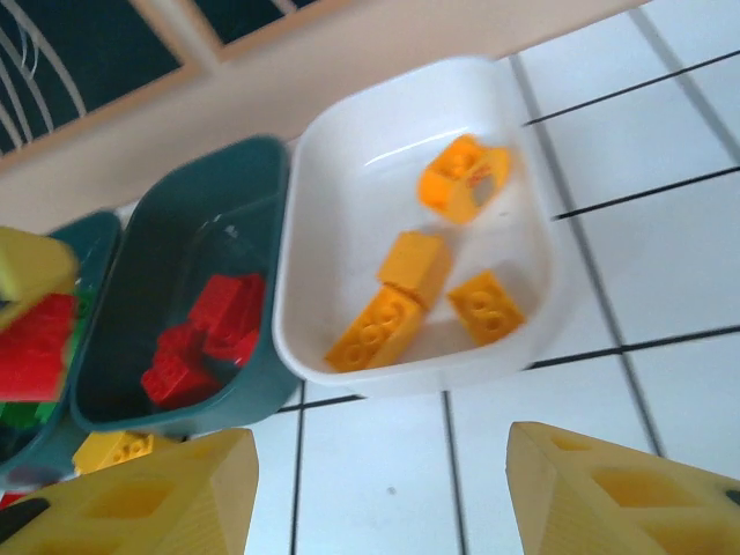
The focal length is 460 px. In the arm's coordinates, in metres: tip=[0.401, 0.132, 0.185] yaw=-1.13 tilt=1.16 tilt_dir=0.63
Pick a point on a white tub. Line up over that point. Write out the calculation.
White tub: at (363, 153)
Spot straight below the gripper: (522, 553)
Error right in the picture ≈ -0.067 m
Error up in the picture ≈ 0.298 m
Picture right, in the arm's axes = (cos(yaw), sin(yaw)) = (cos(-1.13), sin(-1.13)) = (0.427, -0.904)
Picture up, in the arm's axes = (-sin(yaw), cos(yaw)) = (0.904, 0.427)
Move = error right × picture right + error up × picture up = -0.067 × (0.427, -0.904) + 0.298 × (0.904, 0.427) = (0.241, 0.188) m
Target = tip + move = (0.401, 0.132) + (0.241, 0.188) = (0.642, 0.320) m
Distance to move = √(0.241² + 0.188²) = 0.306 m
Already lined up (within 0.02 m)? 0.306 ≥ 0.02, so no
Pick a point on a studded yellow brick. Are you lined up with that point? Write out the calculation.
Studded yellow brick: at (386, 326)
Spot straight below the gripper: (522, 553)
Error right in the picture ≈ -0.055 m
Error up in the picture ≈ 0.125 m
Picture right, in the arm's axes = (cos(yaw), sin(yaw)) = (cos(-1.13), sin(-1.13)) = (0.427, -0.904)
Picture up, in the arm's axes = (-sin(yaw), cos(yaw)) = (0.904, 0.427)
Move = error right × picture right + error up × picture up = -0.055 × (0.427, -0.904) + 0.125 × (0.904, 0.427) = (0.090, 0.103) m
Target = tip + move = (0.401, 0.132) + (0.090, 0.103) = (0.491, 0.235) m
Distance to move = √(0.090² + 0.103²) = 0.137 m
Lined up (within 0.02 m)? 0.137 ≥ 0.02, so no
